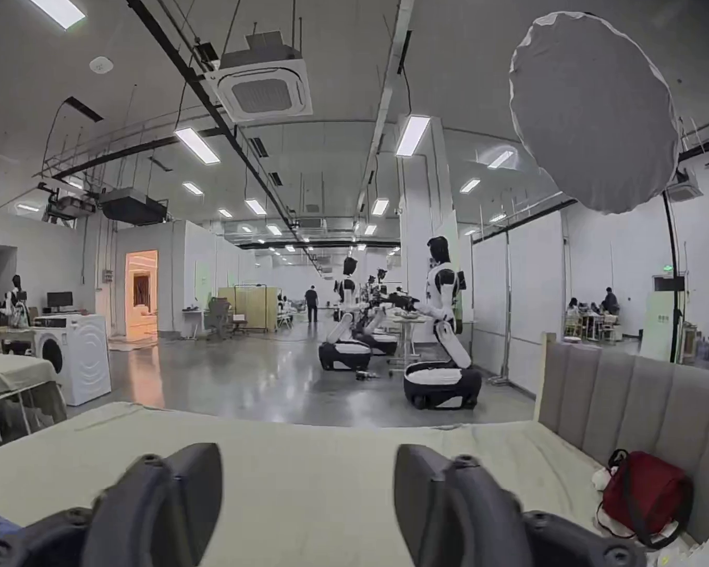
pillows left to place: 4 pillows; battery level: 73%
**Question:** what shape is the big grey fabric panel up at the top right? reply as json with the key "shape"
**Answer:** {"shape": "oval"}

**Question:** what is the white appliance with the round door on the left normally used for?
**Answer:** it's used for washing clothes.

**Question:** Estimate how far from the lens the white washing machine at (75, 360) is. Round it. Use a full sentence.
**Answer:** The camera sees the white washing machine at (75, 360) at a depth of 6 feet.

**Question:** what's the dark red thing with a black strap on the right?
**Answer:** a red bag

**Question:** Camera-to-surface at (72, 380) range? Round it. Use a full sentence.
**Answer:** In this image, the depth of the surface at (72, 380) is roughly 5 feet.

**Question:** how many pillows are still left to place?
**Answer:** there are 4 pillows left to place.

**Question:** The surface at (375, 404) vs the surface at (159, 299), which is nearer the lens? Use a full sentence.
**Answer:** Between the surface at (375, 404) and the surface at (159, 299), the one closer to the camera is the surface at (375, 404).

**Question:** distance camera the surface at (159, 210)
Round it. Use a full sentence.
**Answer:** In this image, the depth of the surface at (159, 210) is roughly 20 feet.

